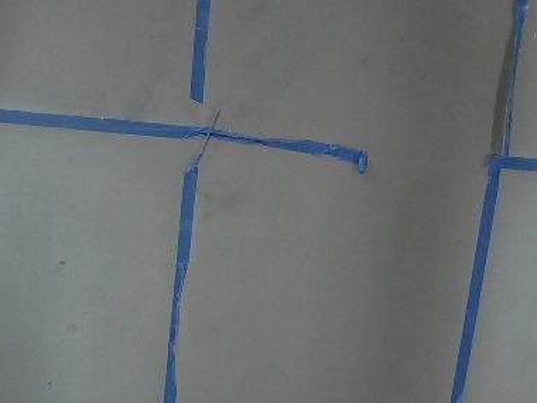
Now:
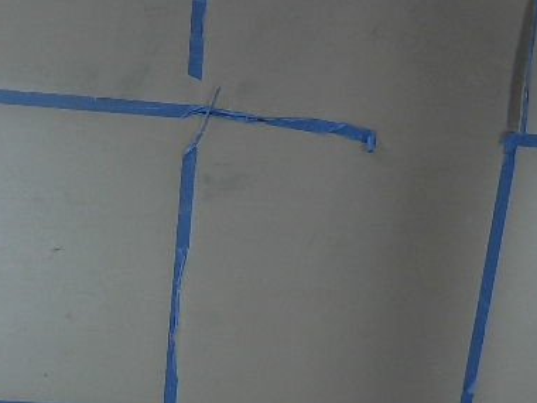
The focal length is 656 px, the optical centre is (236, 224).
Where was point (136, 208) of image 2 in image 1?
[139, 224]
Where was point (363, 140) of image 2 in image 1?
[355, 161]
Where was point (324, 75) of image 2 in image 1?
[318, 100]
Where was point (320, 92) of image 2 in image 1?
[314, 116]
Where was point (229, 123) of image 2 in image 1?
[228, 144]
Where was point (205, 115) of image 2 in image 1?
[206, 136]
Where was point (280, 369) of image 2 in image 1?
[275, 380]
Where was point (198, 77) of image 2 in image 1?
[199, 100]
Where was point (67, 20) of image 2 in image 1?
[77, 46]
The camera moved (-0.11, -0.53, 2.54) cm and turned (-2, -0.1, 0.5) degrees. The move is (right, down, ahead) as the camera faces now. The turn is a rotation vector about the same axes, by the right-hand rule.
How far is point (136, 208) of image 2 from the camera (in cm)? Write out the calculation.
Match in image 1: (139, 224)
Lens distortion: small
With the camera's turn undone = (139, 224) rotated by (2, 0.1, -0.5) degrees = (140, 202)
Shift in y = 202 - 208 = -6 px, too small to triangulate
Estimated depth ≈ 48.6 cm
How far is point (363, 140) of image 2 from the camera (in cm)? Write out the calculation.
Match in image 1: (355, 161)
Lens distortion: small
With the camera's turn undone = (355, 161) rotated by (2, 0.1, -0.5) degrees = (356, 137)
Shift in x = 356 - 363 = -7 px, too small to triangulate
Estimated depth ≈ 48.3 cm
